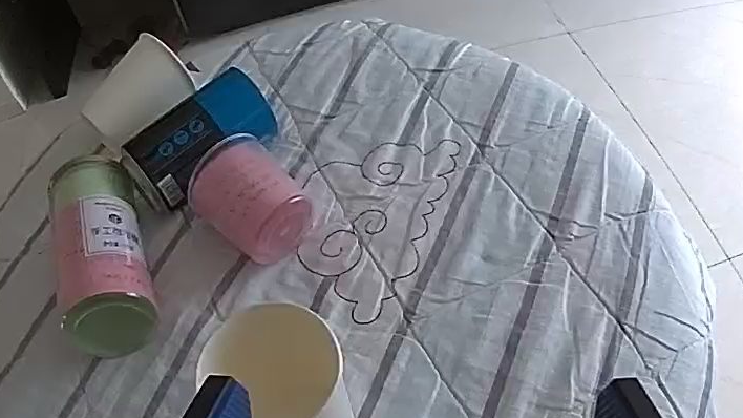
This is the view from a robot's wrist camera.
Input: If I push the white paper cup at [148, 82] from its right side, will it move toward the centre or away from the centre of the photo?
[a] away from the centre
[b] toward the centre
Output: [a]
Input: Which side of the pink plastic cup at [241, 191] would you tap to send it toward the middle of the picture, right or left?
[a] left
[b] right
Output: [a]
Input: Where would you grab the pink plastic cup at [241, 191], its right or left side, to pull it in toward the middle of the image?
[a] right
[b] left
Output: [a]
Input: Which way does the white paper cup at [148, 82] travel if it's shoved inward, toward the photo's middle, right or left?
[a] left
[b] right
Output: [b]
